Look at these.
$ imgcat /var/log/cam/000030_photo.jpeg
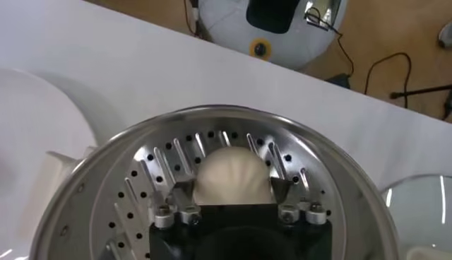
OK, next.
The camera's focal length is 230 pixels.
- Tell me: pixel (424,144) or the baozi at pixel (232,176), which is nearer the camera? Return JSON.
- {"estimate": "baozi at pixel (232,176)"}
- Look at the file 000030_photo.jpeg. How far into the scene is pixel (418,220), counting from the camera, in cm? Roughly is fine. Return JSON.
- {"estimate_cm": 42}
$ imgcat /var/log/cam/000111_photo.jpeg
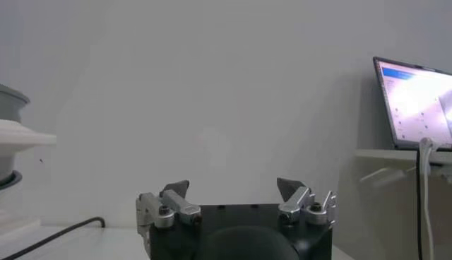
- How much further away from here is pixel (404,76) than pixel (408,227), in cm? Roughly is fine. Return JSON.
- {"estimate_cm": 11}
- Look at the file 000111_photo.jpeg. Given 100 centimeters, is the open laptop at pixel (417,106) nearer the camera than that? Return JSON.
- {"estimate": true}
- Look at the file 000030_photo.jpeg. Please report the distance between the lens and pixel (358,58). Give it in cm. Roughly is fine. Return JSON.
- {"estimate_cm": 116}
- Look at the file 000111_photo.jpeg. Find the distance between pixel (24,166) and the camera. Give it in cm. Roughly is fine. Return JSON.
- {"estimate_cm": 46}
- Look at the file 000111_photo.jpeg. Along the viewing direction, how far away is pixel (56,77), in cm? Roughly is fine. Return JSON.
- {"estimate_cm": 47}
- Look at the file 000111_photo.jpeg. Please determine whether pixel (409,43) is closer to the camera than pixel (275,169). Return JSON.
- {"estimate": false}
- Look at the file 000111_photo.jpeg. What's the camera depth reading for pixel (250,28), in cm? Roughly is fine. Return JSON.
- {"estimate_cm": 59}
